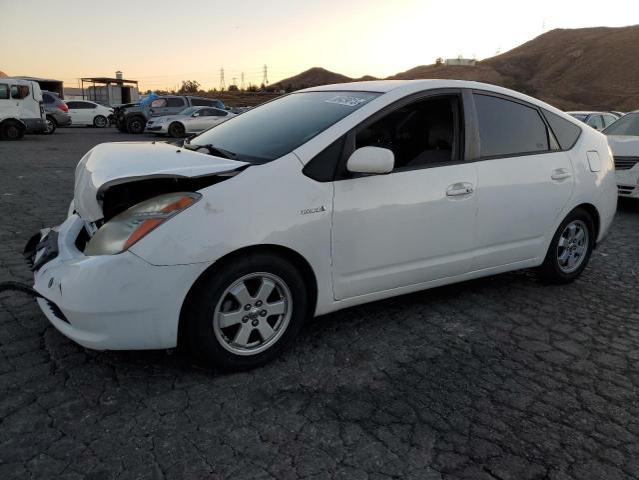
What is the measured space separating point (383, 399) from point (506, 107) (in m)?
2.48

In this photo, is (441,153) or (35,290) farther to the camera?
(441,153)

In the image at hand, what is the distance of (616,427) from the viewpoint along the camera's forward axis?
2525mm

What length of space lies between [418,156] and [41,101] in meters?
18.0

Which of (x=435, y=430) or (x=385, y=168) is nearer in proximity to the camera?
(x=435, y=430)

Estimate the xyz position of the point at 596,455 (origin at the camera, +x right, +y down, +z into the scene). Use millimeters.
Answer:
(1232, 956, 2314)

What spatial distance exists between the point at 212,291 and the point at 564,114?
11.2 ft

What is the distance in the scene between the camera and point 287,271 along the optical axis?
2.85 metres

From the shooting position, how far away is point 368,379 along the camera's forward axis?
2.86 m

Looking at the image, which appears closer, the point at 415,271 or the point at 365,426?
the point at 365,426

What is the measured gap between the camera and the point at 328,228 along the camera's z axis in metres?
2.95

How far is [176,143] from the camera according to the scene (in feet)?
13.4

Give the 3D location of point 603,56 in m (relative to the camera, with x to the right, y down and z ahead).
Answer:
(35.19, -22.70, 64.50)

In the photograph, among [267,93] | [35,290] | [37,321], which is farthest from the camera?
[267,93]

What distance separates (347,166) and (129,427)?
1.75m

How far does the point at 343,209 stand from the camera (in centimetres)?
300

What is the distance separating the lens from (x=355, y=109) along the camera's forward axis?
326cm

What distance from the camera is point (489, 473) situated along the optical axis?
85.4 inches

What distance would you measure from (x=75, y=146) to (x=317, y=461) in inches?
659

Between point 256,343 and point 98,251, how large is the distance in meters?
0.96

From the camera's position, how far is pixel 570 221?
4324mm

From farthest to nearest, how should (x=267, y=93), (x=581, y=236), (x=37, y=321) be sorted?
(x=267, y=93)
(x=581, y=236)
(x=37, y=321)

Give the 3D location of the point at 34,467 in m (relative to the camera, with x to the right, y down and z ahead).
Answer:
(-1.15, 0.92, 2.10)
